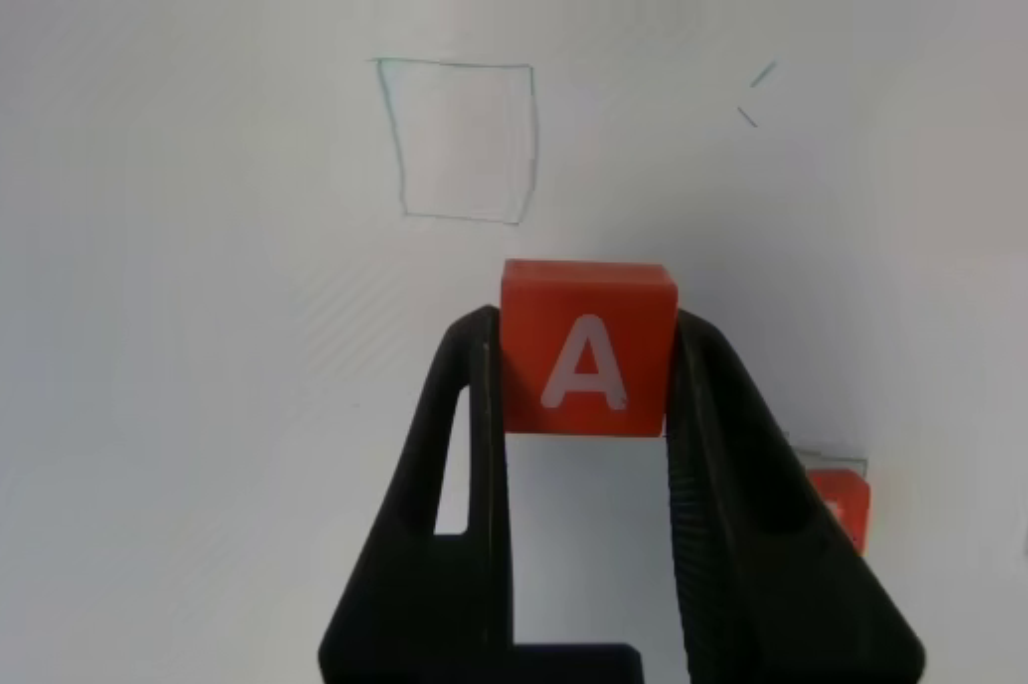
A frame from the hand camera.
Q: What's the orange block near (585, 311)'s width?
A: 2.9 centimetres wide.
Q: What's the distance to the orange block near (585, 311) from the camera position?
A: Close to 10.7 centimetres.
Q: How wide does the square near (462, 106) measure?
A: Probably around 4.6 centimetres.
